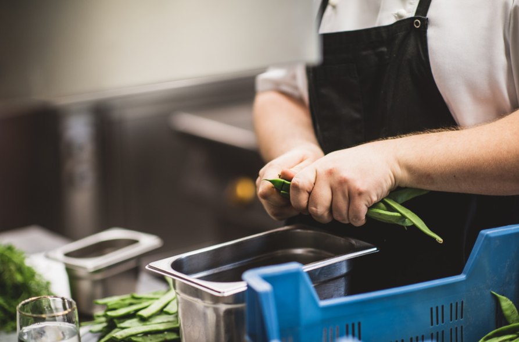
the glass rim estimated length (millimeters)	68
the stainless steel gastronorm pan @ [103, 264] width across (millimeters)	97
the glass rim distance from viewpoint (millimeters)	1029
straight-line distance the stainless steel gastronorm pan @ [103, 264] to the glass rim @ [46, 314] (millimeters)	276
